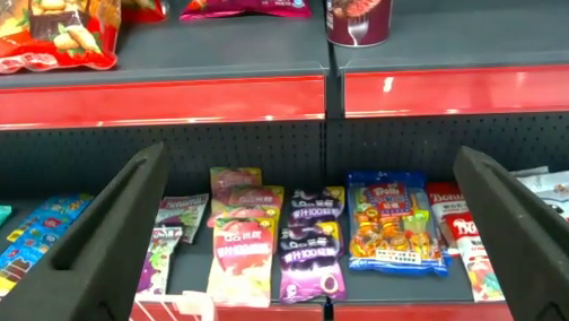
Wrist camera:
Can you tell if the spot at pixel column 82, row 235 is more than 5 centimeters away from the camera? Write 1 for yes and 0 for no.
1
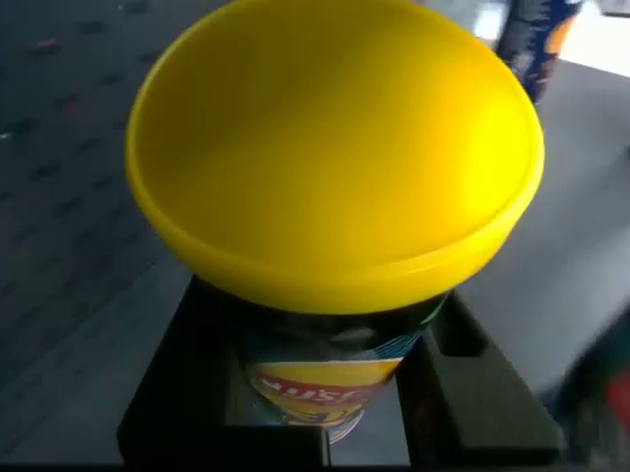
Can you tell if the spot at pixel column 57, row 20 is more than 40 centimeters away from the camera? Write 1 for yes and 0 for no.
0
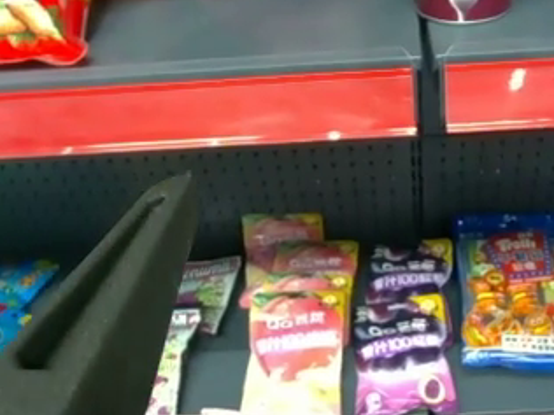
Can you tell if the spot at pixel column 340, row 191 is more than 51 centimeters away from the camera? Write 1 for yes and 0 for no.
1
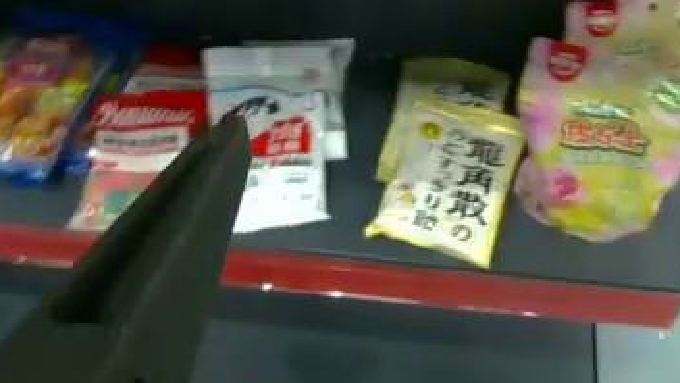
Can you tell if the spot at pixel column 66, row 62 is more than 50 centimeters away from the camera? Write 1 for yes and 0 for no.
1
